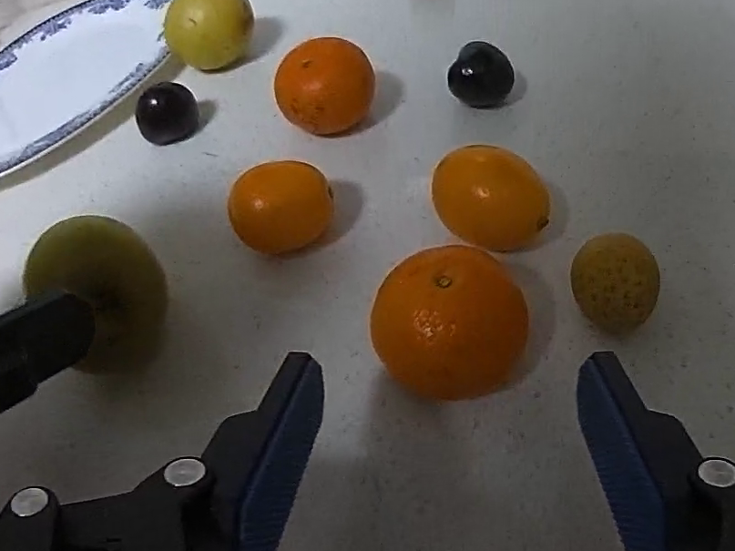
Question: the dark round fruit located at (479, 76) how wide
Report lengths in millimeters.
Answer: Approximately 25 millimeters

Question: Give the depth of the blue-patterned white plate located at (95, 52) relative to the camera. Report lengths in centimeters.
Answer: Approximately 31.2 centimeters

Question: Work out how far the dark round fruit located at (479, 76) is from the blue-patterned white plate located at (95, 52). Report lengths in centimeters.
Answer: Approximately 27.2 centimeters

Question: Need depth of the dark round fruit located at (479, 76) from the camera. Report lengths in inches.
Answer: Approximately 8.6 inches

